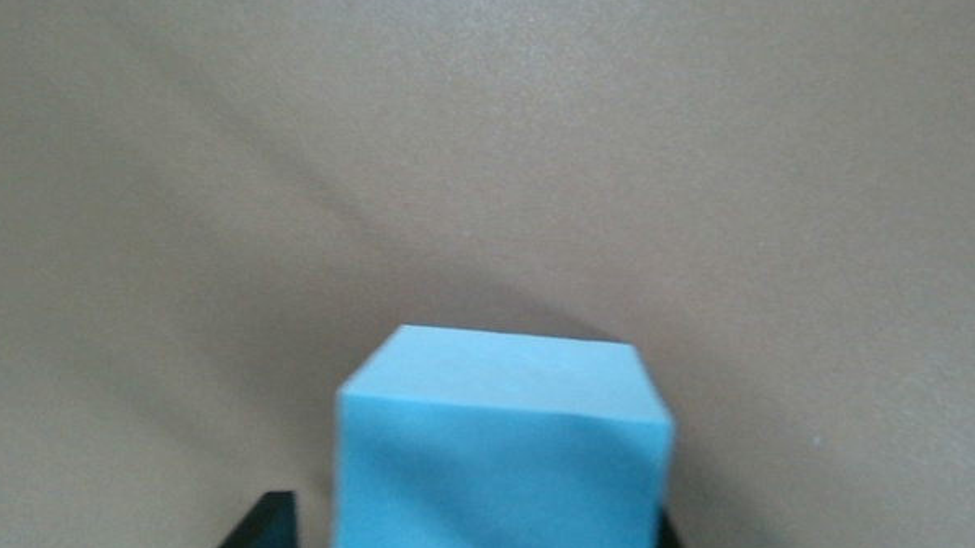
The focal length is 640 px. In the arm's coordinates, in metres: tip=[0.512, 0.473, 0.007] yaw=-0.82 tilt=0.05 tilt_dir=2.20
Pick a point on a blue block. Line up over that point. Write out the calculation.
Blue block: at (498, 517)
Spot straight below the gripper: (467, 514)
Error right in the image ≈ 0.011 m
Error up in the image ≈ 0.023 m
Image right, in the arm's axes = (cos(yaw), sin(yaw)) = (cos(-0.82), sin(-0.82)) = (0.682, -0.731)
Image up, in the arm's axes = (-sin(yaw), cos(yaw)) = (0.731, 0.682)
Move = error right · image right + error up · image up = 0.011 · (0.682, -0.731) + 0.023 · (0.731, 0.682) = (0.024, 0.008) m
New position = tip + move = (0.512, 0.473) + (0.024, 0.008) = (0.536, 0.481) m
Distance to move = √(0.024² + 0.008²) = 0.025 m
Lined up before moving (within 0.02 m)? 0.025 ≥ 0.02, so no
